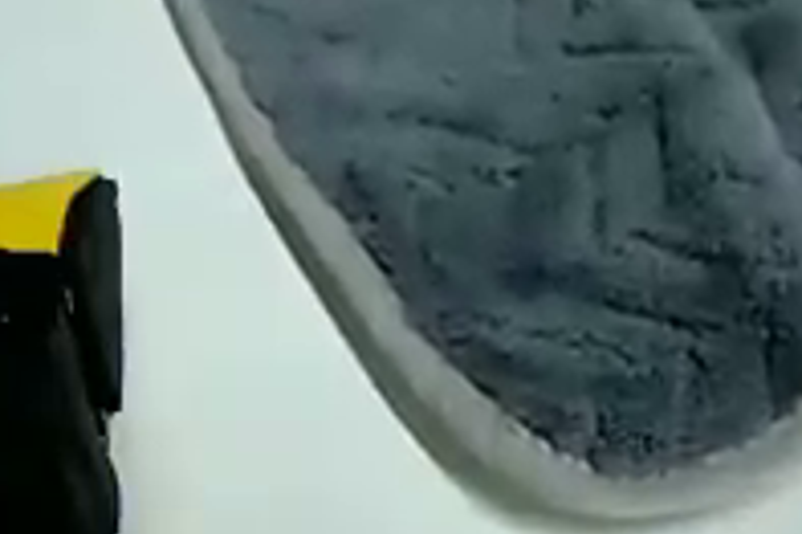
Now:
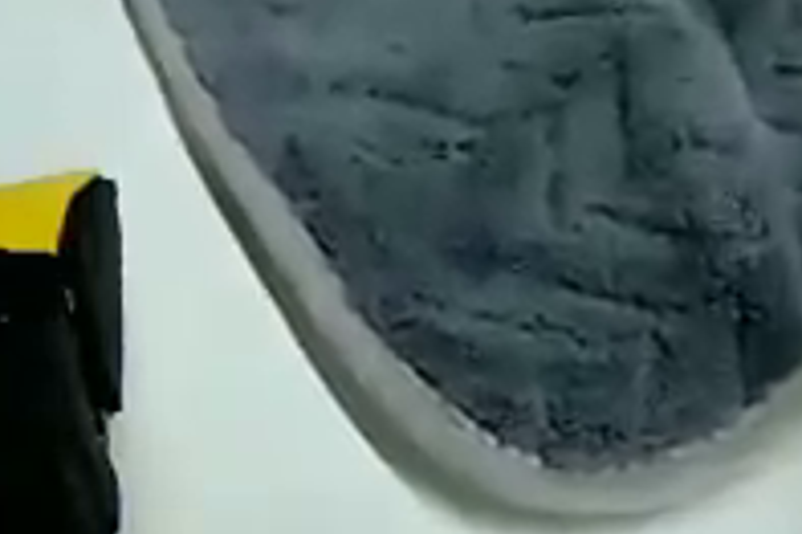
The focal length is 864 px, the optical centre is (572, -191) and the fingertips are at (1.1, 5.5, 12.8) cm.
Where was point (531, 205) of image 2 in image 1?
[576, 230]
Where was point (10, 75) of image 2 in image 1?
[51, 83]
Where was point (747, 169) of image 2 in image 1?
[776, 200]
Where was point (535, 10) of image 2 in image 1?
[578, 46]
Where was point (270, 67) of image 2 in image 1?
[326, 95]
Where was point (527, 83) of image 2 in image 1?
[571, 115]
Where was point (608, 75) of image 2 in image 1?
[647, 109]
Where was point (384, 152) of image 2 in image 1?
[438, 178]
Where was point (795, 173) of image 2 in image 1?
out of view
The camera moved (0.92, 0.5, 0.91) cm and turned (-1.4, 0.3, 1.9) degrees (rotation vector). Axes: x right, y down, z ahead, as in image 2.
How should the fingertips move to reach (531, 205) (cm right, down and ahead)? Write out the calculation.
Match in image 1: (576, 230)
Lens distortion: too large to triangulate
Depth ~ 12.8 cm
Right of the camera ~ -0.7 cm
Down from the camera ~ 6.3 cm
Offset = (right, down, depth) - fingertips = (-0.7, 6.3, 12.8) - (1.1, 5.5, 12.8) = (-1.8, 0.8, 0.0) cm
Would closing now pinch that exact spot? yes
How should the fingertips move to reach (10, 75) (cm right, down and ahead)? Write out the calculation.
Match in image 1: (51, 83)
Lens distortion: too large to triangulate
Depth ~ 13.8 cm
Right of the camera ~ -11.1 cm
Down from the camera ~ 5.2 cm
Offset = (right, down, depth) - fingertips = (-11.1, 5.2, 13.8) - (1.1, 5.5, 12.8) = (-12.2, -0.3, 1.0) cm
Would closing now pinch that exact spot? no
